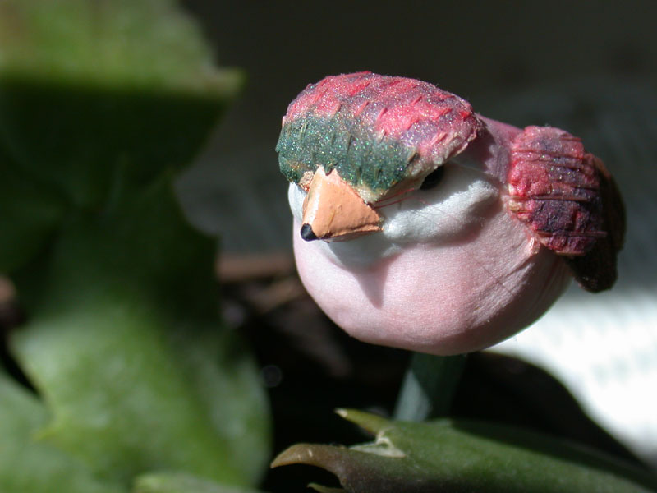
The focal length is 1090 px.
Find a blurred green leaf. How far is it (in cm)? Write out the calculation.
Location: (141, 348)
Endpoints: (77, 215), (213, 479)
Size in the image = √((213 − 77)² + (479 − 215)²) = 297 px
Actual size ≈ 3.5 cm
Depth = focal length × actual size ÷ size in the image = 1090 × 3.5 ÷ 297 = 12.8 cm
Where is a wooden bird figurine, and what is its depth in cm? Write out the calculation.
Location: (439, 213)
Endpoints: (282, 166), (614, 267)
Size in the image = √((614 − 282)² + (267 − 166)²) = 347 px
Actual size ≈ 3.1 cm
Depth = focal length × actual size ÷ size in the image = 1090 × 3.1 ÷ 347 = 9.7 cm
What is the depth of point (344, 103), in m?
0.09
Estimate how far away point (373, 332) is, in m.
0.10
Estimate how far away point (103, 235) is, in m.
0.13
